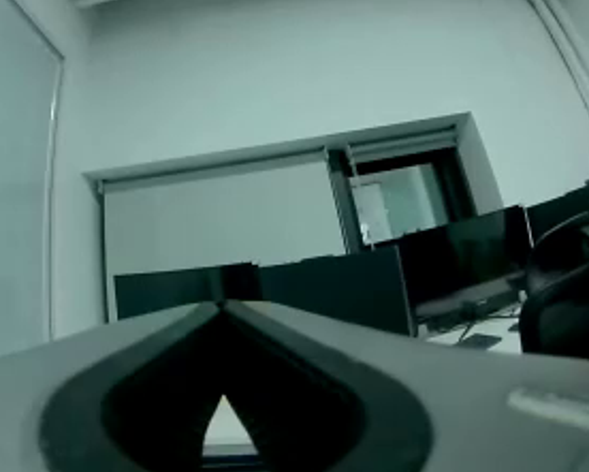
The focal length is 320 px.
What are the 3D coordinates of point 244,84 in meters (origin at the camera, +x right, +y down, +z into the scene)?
(-0.242, -0.794, 1.556)

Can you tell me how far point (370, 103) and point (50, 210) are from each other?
1.652 meters

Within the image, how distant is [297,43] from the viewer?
162.4 cm

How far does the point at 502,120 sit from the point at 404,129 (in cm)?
60.1

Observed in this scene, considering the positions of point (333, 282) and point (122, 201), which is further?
point (122, 201)

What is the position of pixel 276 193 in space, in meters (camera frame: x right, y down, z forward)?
(-0.089, -0.217, 1.669)

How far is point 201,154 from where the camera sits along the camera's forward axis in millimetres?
1490

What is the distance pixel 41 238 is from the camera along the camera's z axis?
1100 mm

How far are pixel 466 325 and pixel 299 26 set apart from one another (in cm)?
177.3

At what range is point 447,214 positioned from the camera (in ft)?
6.749

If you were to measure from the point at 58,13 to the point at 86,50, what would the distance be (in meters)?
0.334

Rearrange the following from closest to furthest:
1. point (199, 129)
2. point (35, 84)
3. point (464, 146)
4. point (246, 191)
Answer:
point (35, 84)
point (199, 129)
point (246, 191)
point (464, 146)

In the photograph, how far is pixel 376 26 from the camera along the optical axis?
169.9cm

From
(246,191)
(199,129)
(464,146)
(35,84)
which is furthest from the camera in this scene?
(464,146)

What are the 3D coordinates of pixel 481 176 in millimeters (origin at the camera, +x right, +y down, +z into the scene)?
(1049, -284, 1750)

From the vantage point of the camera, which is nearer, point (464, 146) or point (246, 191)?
point (246, 191)

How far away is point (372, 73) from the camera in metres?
1.646

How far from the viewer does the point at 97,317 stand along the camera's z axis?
1511 mm

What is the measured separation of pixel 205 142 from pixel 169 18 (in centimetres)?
91.9

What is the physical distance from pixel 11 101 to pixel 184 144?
0.831 meters

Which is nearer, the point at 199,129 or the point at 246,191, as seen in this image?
the point at 199,129

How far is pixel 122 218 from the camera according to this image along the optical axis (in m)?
1.555

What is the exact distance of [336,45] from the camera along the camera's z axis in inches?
64.89
